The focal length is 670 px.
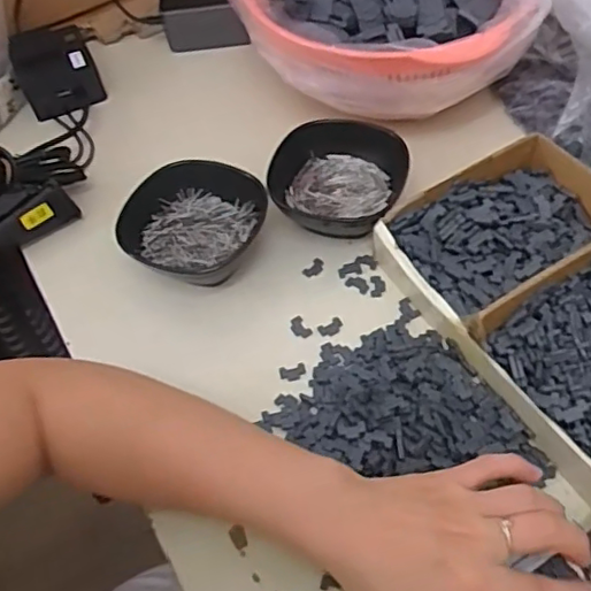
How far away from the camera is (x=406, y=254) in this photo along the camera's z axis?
0.488 metres

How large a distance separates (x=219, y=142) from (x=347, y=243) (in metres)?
0.225

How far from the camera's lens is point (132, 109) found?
27.32 inches

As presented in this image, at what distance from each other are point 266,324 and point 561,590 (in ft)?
0.858

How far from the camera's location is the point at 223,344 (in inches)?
20.02

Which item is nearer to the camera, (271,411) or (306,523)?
(306,523)

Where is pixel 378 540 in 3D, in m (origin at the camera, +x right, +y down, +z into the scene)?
(0.043, 0.125, 0.346)

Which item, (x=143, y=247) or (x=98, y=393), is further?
(x=143, y=247)

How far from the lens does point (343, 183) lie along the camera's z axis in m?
0.559

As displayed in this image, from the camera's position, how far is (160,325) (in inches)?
20.83

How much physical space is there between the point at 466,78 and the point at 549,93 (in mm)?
110

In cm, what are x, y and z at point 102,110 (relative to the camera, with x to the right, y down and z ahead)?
(-19.5, -18.7, 68.6)

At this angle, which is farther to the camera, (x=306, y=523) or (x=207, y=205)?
(x=207, y=205)

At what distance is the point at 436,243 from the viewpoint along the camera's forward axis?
0.498 m

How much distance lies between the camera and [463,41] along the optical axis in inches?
19.64

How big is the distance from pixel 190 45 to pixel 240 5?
14.8 centimetres

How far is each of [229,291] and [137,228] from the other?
0.091 meters

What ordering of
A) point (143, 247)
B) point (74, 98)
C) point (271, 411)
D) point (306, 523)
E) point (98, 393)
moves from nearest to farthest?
point (306, 523) → point (98, 393) → point (271, 411) → point (143, 247) → point (74, 98)

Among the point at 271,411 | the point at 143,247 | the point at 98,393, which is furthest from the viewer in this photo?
the point at 143,247

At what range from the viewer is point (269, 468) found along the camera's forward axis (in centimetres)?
36.3

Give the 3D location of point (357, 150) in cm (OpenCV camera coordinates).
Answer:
(5.2, -12.2, 56.1)

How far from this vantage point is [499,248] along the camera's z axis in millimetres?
503

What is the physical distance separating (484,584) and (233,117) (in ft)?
1.673
